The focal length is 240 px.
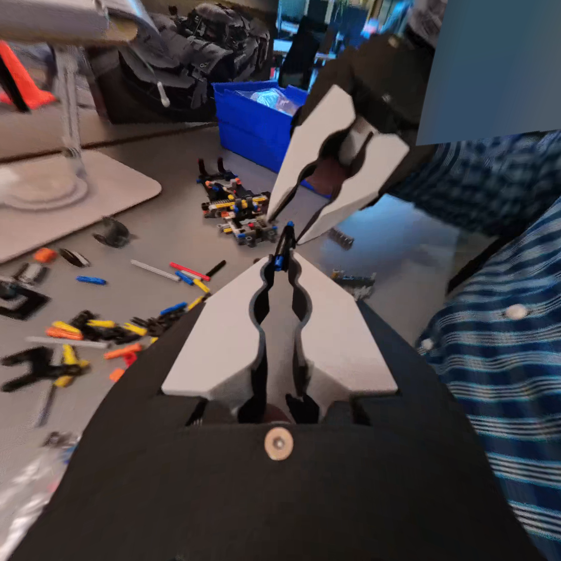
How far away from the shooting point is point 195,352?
74 mm

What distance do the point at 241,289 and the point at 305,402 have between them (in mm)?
135

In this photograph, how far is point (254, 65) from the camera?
0.56 m

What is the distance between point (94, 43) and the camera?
244 mm

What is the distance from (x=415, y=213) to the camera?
1.539 feet

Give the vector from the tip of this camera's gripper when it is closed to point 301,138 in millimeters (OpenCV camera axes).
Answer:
(14, -78, 3)

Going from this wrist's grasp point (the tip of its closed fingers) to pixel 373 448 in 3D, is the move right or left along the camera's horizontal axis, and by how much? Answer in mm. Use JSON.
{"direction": "right", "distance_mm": 19}

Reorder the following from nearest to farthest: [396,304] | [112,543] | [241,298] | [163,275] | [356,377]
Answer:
1. [112,543]
2. [356,377]
3. [241,298]
4. [163,275]
5. [396,304]

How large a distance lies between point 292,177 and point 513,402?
195mm

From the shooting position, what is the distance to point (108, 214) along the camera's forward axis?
0.953 ft

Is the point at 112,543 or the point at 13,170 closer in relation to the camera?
the point at 112,543

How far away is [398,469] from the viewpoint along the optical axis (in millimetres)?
45

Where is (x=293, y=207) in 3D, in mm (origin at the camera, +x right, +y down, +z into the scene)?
(22, -123, 394)

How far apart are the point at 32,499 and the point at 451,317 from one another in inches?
11.95

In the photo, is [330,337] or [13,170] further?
[13,170]

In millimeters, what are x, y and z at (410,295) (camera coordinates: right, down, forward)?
(169, 20, 306)

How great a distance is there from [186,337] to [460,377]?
189mm

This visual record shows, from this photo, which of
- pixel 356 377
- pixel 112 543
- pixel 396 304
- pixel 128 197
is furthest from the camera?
pixel 128 197

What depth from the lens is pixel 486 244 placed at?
28.11 inches

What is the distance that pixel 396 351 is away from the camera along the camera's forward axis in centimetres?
7.4

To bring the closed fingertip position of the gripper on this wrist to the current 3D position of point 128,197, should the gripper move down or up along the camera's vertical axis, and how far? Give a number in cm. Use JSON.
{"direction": "up", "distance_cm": 9.6}

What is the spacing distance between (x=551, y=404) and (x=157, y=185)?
1.480ft

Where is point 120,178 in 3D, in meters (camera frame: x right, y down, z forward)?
(-0.235, -0.149, 0.345)

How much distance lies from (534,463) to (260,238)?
29.1 cm

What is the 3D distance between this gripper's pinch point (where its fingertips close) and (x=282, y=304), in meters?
0.11

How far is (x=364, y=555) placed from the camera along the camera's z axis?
0.04 meters

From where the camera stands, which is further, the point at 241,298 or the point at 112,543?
the point at 241,298
